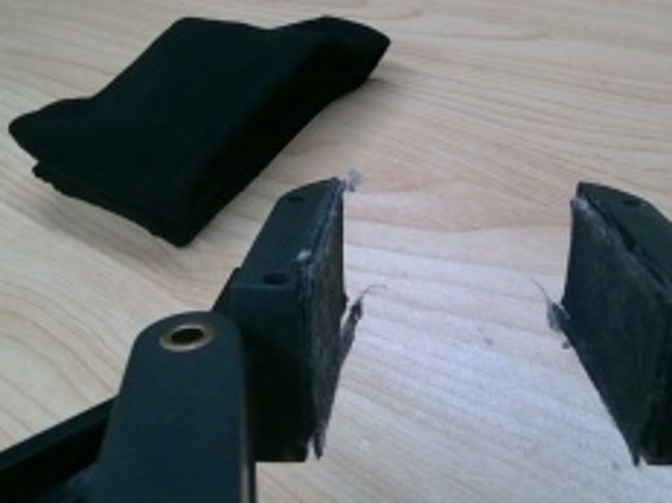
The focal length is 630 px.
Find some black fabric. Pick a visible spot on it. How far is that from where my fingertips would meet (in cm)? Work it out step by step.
Where the fingertips would meet: at (456, 248), depth ≈ 11.2 cm
Black fabric: at (155, 146), depth ≈ 21.6 cm
Forward = object depth - fingertip depth = 21.6 - 11.2 = 10.4 cm
Right of the fingertips ≈ -9.4 cm
Down from the fingertips ≈ -2.9 cm
Distance = sqrt(forward^2 + right^2 + down^2) = sqrt(10.4^2 + (-9.4)^2 + (-2.9)^2) = 14.3 cm
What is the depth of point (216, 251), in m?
0.220
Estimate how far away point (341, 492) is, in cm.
15.7
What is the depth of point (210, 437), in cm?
5.4
